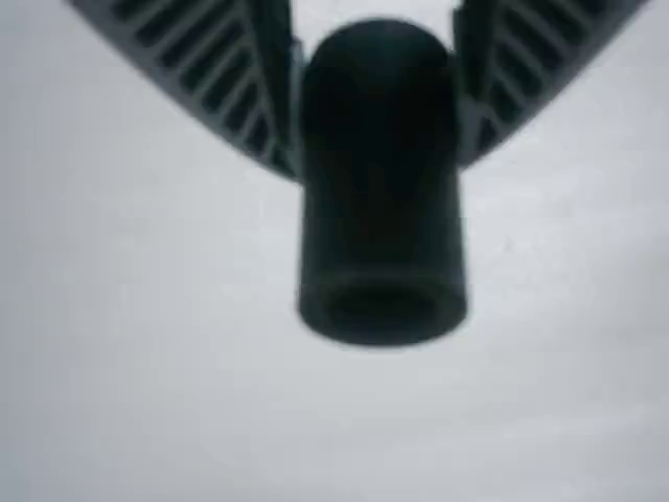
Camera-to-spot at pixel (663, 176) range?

I'd estimate 17.6 cm.

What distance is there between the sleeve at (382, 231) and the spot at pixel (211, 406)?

Approximately 19.6 cm.

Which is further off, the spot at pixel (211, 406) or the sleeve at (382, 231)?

The spot at pixel (211, 406).

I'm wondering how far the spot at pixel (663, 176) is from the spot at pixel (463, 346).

That's roughly 10.1 cm.

